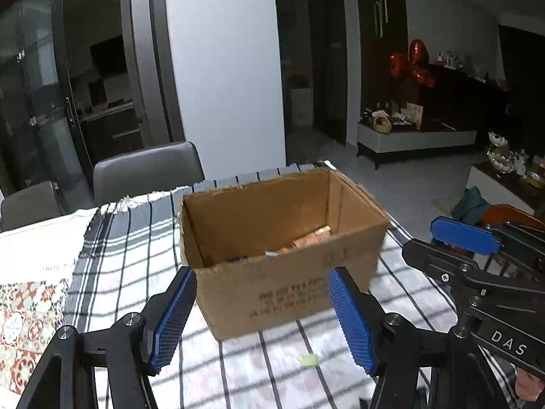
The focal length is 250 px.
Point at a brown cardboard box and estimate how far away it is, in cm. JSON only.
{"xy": [257, 292], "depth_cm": 25.4}
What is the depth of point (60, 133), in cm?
117.4
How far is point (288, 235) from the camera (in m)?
0.420
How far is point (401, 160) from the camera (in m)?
2.434
